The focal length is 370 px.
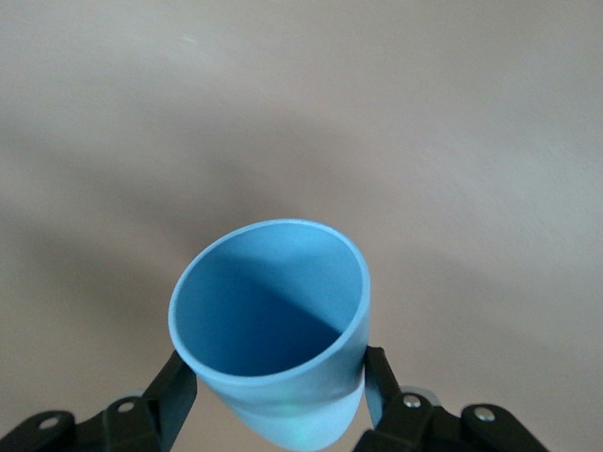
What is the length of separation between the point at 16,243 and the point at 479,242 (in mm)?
457

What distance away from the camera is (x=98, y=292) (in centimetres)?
37.6

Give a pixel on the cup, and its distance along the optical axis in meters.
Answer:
[274,324], 0.188 meters

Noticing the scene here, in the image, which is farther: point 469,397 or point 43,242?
point 43,242

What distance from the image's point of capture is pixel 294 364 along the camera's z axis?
20.7cm

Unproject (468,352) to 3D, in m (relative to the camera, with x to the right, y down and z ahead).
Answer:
(0.143, 0.109, 0.314)

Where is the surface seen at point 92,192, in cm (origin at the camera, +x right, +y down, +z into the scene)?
(-20.6, -3.4, 35.3)

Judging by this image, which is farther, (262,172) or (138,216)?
(138,216)

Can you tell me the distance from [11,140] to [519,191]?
1.549 feet

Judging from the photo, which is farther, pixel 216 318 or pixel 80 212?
pixel 80 212

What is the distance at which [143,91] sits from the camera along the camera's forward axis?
32.2 centimetres

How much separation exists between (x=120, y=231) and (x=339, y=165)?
8.78 inches

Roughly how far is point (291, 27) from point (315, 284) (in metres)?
0.222

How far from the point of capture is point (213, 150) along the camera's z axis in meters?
0.322

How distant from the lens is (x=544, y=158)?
10.77 inches

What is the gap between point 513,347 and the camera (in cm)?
30.6

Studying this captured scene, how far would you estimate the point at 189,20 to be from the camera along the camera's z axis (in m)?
0.301

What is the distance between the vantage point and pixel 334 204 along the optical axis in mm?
311
